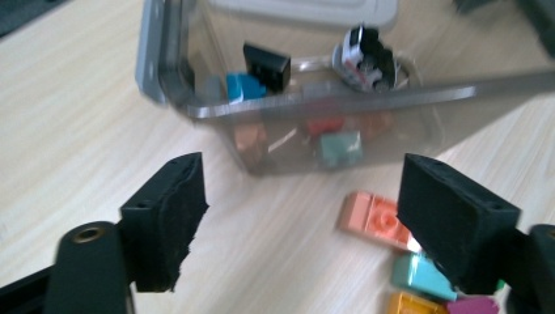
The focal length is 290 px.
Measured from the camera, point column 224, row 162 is 26 cm away.
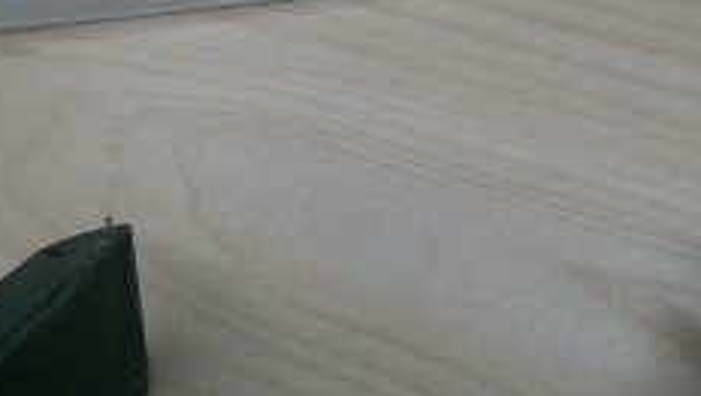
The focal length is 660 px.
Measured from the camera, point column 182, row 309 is 10 cm away.
